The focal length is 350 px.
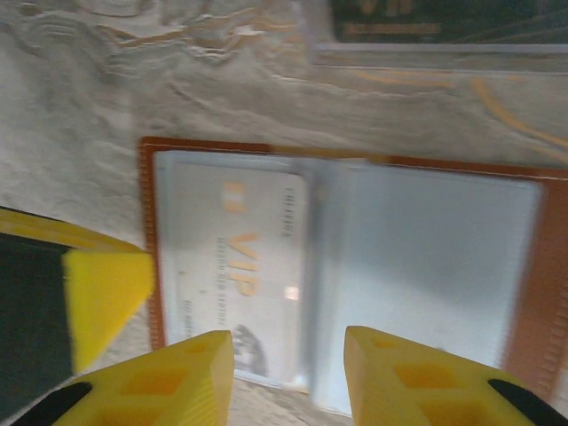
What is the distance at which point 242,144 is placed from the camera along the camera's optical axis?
134 mm

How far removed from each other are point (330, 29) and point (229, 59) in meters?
0.04

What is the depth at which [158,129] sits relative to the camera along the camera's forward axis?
146mm

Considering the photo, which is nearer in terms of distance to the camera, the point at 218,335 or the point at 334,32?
the point at 218,335

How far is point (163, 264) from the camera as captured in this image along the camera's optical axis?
16.3cm

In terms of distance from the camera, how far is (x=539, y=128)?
0.327ft

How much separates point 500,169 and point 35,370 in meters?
0.14

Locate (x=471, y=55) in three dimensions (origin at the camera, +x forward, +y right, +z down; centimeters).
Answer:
(10.1, 5.5, -4.7)

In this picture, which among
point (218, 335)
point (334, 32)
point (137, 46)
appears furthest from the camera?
point (137, 46)

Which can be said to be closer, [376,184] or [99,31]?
[376,184]

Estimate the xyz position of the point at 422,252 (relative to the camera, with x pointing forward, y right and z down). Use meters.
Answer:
(0.120, 0.048, 0.014)

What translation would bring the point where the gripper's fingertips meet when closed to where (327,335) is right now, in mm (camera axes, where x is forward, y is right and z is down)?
(47, 16, 14)

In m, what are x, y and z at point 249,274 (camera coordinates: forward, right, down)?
(0.147, -0.015, 0.026)

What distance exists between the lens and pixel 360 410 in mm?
77

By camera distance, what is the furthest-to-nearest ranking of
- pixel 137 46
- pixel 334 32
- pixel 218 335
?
pixel 137 46, pixel 334 32, pixel 218 335

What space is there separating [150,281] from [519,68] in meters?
0.14

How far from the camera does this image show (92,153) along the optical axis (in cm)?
16.3

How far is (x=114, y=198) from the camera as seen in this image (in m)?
0.16

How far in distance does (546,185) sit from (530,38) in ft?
0.14

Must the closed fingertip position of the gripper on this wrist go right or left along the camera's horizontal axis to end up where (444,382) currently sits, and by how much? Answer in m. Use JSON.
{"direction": "right", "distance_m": 0.030}

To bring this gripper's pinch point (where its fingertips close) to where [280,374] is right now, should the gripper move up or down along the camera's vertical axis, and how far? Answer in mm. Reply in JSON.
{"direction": "down", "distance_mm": 36}

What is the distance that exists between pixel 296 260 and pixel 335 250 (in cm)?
1.6

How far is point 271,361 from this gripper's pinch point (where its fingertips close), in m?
0.07

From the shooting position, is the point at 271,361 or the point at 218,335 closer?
the point at 218,335

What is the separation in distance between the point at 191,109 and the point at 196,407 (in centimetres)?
11.1

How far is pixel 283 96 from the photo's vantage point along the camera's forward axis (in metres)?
0.12

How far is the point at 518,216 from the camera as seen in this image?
107 mm
